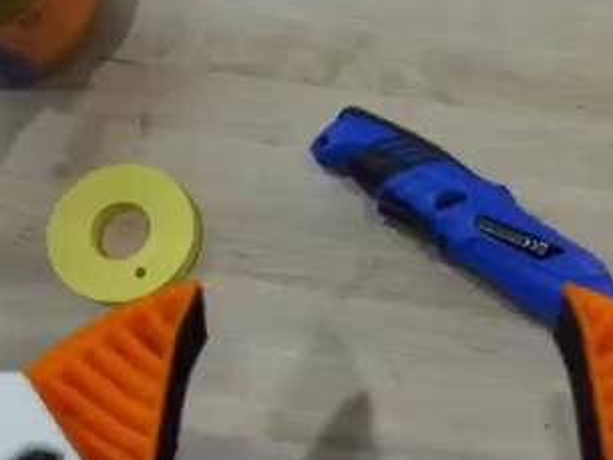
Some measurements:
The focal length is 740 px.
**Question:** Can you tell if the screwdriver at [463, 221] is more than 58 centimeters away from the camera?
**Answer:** no

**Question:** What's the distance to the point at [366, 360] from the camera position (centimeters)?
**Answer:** Roughly 43.2 centimeters from the viewpoint.

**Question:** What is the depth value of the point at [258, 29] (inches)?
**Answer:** I'd estimate 20.2 inches.

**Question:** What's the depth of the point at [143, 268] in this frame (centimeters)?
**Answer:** Its depth is about 45.0 centimeters.

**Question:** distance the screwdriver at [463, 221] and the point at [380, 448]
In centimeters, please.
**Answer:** Estimated: 13.9 centimeters.

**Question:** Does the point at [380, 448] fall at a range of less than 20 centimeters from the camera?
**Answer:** no

